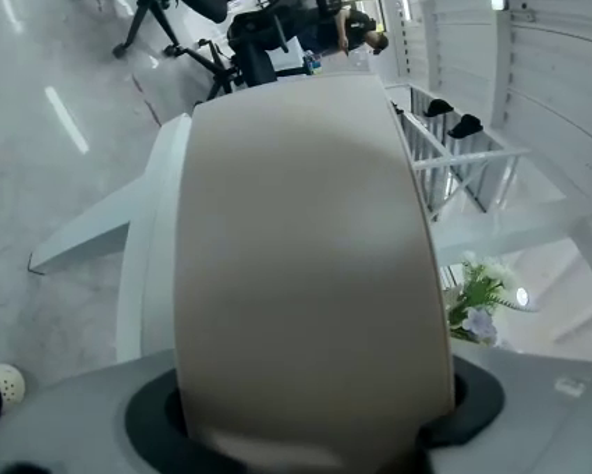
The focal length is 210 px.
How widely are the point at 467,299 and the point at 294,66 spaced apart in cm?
184.1

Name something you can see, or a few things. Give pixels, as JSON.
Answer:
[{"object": "box", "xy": [307, 272]}]

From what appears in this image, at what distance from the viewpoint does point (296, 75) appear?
1.397 meters

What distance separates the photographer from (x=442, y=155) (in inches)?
39.33

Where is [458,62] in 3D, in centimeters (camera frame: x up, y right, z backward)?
(266.8, 242.3, -206.2)

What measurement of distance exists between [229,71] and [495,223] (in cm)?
210.3

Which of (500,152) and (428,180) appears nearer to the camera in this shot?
(500,152)

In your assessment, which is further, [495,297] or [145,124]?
[145,124]

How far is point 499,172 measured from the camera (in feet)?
3.309

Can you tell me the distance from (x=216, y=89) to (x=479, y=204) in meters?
2.176

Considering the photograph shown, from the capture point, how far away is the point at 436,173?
3.915 feet

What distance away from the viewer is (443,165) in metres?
0.969

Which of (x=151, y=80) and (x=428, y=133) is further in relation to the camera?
(x=428, y=133)

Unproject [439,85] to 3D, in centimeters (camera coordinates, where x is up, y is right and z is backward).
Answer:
(283.8, 263.4, -288.4)

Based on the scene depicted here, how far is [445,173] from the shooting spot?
1.076 metres

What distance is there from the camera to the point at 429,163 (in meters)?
0.989

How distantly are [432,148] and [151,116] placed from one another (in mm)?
1652

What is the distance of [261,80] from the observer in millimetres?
1106
